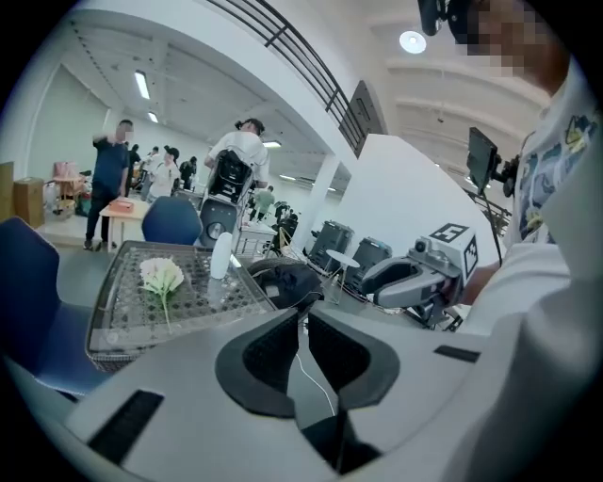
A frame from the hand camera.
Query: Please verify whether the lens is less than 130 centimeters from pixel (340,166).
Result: Nope.
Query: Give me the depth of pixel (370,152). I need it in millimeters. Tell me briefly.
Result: The z-distance from the camera to pixel (370,152) is 3088 millimeters.
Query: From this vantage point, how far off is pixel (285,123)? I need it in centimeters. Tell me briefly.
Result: The z-distance from the camera to pixel (285,123) is 248.7 centimeters.
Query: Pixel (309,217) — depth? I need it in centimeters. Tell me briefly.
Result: The distance between the lens and pixel (309,217) is 295.9 centimeters.
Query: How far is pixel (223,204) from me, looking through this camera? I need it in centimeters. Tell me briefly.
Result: Looking through the camera, pixel (223,204) is about 105.3 centimeters away.
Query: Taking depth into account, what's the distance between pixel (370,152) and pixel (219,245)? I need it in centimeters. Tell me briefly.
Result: The straight-line distance between pixel (370,152) and pixel (219,245) is 396.5 centimeters.
